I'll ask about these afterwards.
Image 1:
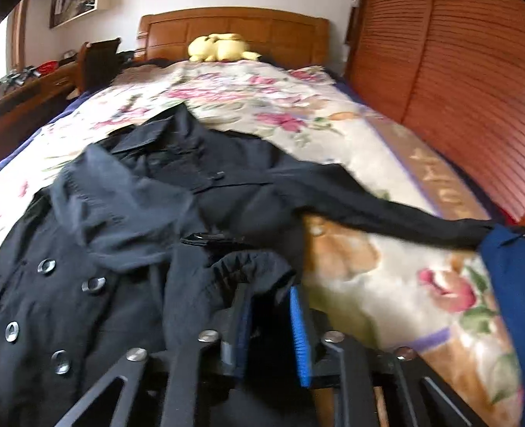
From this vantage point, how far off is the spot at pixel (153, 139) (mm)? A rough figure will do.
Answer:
422 millimetres.
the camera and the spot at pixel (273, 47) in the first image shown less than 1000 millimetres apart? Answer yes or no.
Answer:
No.
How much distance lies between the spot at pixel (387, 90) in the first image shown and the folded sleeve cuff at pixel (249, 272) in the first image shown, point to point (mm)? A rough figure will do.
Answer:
1098 millimetres.
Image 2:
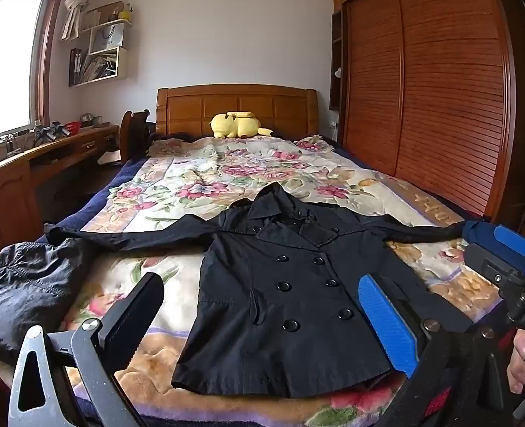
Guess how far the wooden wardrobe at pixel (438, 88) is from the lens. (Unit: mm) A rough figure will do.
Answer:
729 millimetres.
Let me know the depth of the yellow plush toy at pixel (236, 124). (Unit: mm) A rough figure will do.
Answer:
1621 millimetres.
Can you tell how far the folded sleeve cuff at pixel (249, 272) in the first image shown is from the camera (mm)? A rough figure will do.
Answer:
137 millimetres.
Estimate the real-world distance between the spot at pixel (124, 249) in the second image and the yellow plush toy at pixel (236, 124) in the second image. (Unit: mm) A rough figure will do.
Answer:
1375 millimetres.
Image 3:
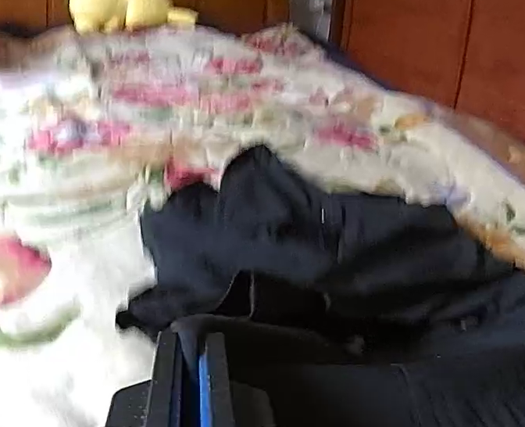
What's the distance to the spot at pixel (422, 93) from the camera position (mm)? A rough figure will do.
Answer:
1426 millimetres.
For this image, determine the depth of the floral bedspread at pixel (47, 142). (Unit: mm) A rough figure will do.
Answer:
753 millimetres.
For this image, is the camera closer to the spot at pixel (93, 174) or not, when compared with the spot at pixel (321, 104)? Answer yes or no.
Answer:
Yes.
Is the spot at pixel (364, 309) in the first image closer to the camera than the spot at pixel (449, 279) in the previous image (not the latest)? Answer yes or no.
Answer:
Yes.
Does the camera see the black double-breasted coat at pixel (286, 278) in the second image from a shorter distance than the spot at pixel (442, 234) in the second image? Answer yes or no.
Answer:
Yes.
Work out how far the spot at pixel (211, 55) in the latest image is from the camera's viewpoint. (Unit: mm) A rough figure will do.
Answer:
1461 millimetres.
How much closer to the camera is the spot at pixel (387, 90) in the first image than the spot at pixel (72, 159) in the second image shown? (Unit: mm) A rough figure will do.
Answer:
251 millimetres.
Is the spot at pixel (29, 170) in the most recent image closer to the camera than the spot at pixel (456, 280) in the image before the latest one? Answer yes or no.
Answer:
No.
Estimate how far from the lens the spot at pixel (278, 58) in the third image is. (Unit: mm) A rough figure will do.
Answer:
1516 millimetres.
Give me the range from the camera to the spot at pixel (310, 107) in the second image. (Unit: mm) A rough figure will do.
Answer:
1912 millimetres.
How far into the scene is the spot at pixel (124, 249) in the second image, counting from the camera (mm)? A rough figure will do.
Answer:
461 millimetres.
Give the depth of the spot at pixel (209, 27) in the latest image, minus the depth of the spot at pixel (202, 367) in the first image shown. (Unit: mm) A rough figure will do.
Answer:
1570 millimetres.
